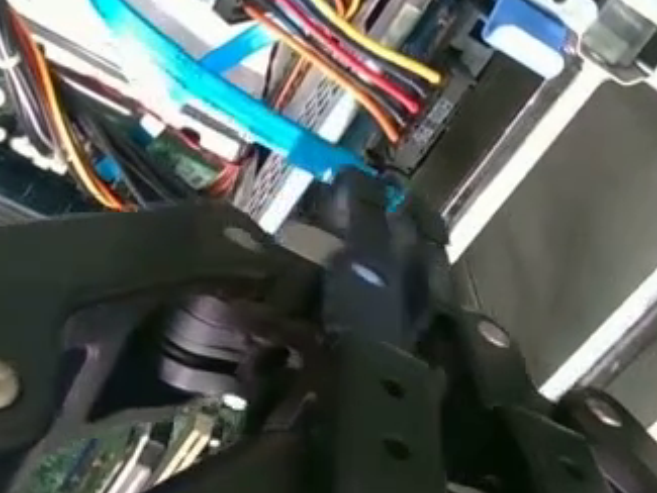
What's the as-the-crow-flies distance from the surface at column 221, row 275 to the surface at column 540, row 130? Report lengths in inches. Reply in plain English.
Between the surface at column 221, row 275 and the surface at column 540, row 130, the distance is 3.8 in.
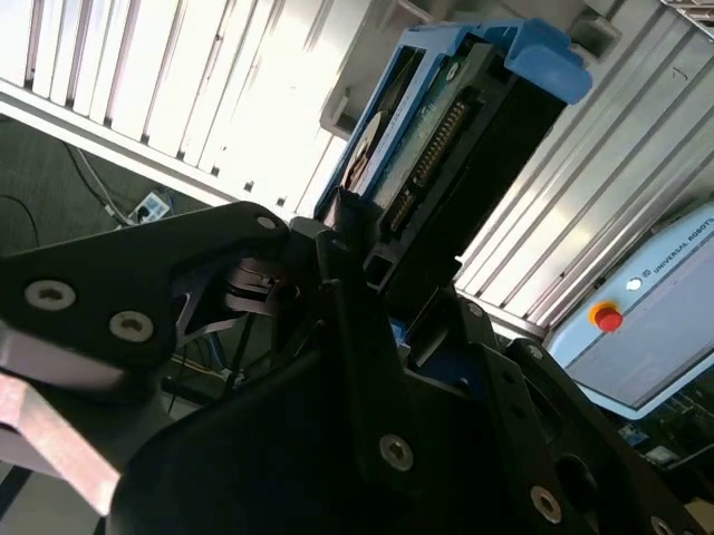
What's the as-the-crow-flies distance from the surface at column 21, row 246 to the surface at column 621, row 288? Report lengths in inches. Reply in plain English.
Between the surface at column 21, row 246 and the surface at column 621, row 288, the distance is 68.9 in.
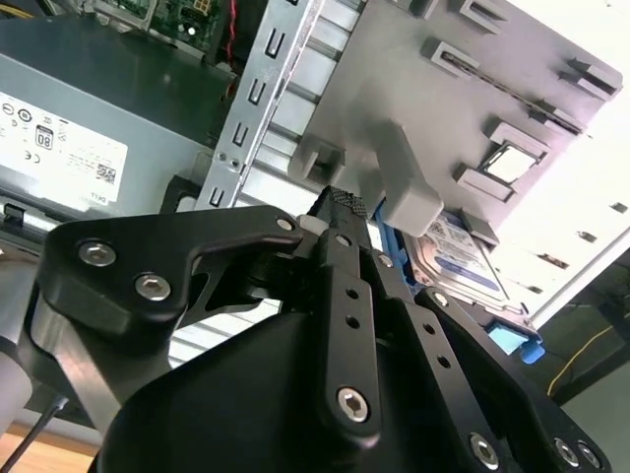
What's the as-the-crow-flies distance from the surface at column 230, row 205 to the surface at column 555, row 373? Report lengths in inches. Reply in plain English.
Between the surface at column 230, row 205 and the surface at column 555, row 373, the distance is 78.1 in.
